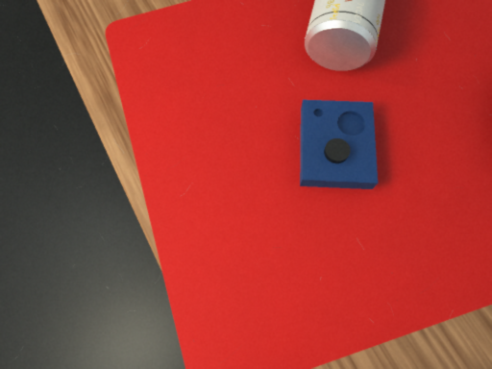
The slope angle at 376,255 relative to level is 0 deg.
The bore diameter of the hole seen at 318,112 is 9 millimeters.
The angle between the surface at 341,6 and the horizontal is 13 deg.
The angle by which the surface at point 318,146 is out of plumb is 89 deg.
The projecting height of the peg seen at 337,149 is 6 millimeters.
